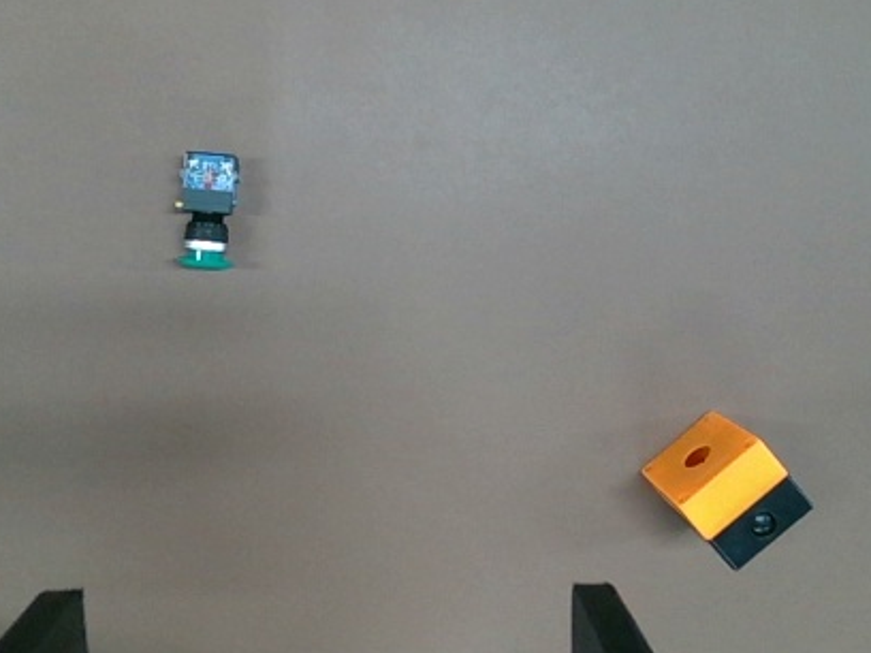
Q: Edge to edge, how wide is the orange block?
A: It's about 72 mm across.
